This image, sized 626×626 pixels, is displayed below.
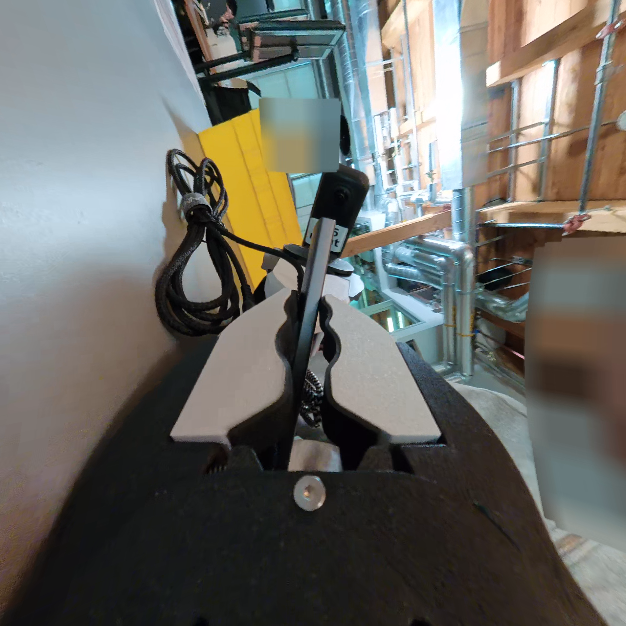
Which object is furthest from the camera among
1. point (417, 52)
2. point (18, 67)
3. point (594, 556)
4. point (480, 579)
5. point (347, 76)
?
point (347, 76)

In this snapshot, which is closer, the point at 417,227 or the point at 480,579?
the point at 480,579

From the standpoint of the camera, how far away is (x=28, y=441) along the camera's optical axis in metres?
0.053

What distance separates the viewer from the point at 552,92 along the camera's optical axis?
7.329 ft

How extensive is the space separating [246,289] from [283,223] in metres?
0.288

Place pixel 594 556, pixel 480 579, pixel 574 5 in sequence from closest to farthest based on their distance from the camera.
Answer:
pixel 480 579
pixel 594 556
pixel 574 5

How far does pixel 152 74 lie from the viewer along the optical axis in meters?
0.231

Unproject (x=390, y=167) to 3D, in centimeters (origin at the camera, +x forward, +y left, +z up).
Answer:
(465.0, -137.2, 258.0)

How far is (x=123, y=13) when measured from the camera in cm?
20.1

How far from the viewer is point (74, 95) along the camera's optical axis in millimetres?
104

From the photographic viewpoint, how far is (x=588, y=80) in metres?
2.056

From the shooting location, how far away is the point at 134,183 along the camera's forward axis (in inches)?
5.24

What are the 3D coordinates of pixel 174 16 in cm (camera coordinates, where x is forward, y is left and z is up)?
(49.9, 26.0, 56.1)

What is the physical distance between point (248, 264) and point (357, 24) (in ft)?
17.686

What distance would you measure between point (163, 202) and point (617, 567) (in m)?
0.484

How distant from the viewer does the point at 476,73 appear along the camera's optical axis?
7.122 feet

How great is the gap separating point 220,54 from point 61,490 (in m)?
4.578

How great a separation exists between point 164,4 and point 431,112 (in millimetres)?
4000

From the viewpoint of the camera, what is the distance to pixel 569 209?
7.030 ft

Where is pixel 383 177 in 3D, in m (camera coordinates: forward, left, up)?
(4.375, -1.165, 2.253)

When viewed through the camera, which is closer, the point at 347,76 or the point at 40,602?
the point at 40,602

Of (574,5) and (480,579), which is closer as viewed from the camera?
(480,579)

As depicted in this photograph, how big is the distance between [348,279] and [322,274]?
0.118 m
